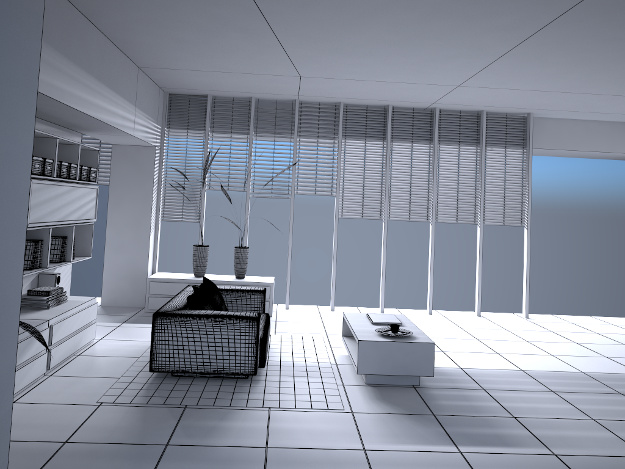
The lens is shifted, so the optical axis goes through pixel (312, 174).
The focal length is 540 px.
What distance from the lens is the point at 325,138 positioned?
8.03m

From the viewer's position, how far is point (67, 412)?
3.68 meters

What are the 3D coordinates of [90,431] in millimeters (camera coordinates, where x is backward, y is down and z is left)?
(-3400, 1622, 1402)

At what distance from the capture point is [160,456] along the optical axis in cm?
311

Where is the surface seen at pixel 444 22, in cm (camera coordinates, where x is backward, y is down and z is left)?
(-445, -126, -109)

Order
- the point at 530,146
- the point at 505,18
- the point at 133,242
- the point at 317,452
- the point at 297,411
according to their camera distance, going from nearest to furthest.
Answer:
the point at 317,452
the point at 297,411
the point at 505,18
the point at 133,242
the point at 530,146

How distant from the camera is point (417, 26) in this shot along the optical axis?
459 centimetres

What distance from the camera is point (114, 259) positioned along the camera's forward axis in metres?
7.40

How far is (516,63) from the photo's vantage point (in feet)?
18.2

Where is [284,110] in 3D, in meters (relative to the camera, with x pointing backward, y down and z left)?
(-8.24, -0.99, 0.43)

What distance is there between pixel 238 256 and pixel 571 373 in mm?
4201

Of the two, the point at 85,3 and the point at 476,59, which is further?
the point at 476,59

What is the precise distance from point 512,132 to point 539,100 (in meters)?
1.03

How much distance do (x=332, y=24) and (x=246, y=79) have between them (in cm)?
243

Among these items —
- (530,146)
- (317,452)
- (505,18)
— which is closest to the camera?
(317,452)

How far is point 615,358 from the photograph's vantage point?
5.85m

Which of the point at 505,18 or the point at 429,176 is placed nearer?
the point at 505,18

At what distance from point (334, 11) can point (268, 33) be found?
0.86 meters

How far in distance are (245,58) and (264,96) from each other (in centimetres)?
196

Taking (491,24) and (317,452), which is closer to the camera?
(317,452)

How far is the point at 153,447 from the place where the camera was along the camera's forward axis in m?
3.21

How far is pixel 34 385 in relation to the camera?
417 centimetres

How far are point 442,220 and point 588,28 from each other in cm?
409
